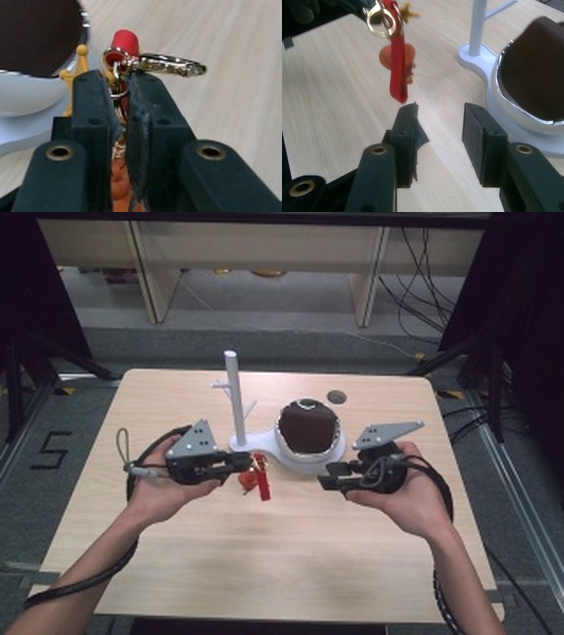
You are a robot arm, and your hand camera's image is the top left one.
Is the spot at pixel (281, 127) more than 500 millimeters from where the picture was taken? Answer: Nope.
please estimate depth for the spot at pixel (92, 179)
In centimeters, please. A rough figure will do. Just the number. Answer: 8
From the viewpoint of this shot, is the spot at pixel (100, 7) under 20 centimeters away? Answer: Nope.
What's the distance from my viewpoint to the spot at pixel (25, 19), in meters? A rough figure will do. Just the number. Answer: 0.25
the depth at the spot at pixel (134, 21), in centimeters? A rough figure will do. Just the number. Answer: 41
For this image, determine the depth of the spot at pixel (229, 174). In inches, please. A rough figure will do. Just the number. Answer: 3
